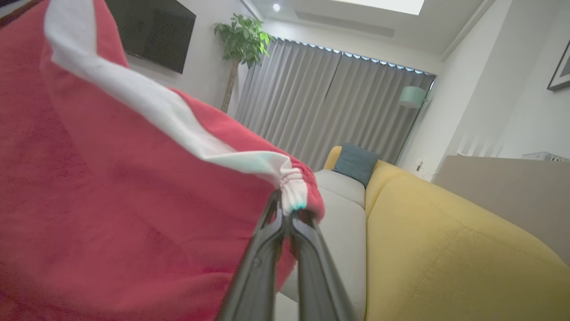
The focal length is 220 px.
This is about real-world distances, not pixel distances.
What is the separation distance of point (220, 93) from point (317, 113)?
5.484ft

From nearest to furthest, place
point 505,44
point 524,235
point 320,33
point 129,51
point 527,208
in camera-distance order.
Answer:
1. point 524,235
2. point 527,208
3. point 505,44
4. point 129,51
5. point 320,33

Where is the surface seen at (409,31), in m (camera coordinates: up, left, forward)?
(1.984, -1.674, 2.887)

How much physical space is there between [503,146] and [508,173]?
0.801 metres

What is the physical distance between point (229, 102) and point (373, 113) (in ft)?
7.821

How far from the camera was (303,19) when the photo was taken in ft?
11.847

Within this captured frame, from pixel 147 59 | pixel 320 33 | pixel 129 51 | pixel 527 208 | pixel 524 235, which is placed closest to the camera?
pixel 524 235

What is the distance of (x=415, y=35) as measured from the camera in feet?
9.549

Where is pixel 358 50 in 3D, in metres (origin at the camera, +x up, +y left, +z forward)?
(2.062, -1.180, 3.503)

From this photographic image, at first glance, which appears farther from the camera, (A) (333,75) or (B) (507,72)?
(A) (333,75)

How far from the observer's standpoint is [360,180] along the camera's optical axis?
268.8 centimetres

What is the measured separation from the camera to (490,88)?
1.438 m

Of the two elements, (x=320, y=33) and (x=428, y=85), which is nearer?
(x=428, y=85)

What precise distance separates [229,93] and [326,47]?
1805mm

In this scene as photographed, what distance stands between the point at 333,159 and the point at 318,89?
155.2cm

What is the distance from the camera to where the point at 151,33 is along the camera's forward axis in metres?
2.213

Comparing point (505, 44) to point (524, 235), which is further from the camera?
point (505, 44)

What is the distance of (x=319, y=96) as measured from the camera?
378.1cm

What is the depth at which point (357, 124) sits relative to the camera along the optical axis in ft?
11.898

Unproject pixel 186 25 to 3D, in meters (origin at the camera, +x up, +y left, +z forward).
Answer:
(1.810, 1.163, 2.538)

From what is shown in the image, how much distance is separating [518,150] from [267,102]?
140.77 inches

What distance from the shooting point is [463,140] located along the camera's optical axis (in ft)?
4.892

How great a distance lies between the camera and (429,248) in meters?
0.488
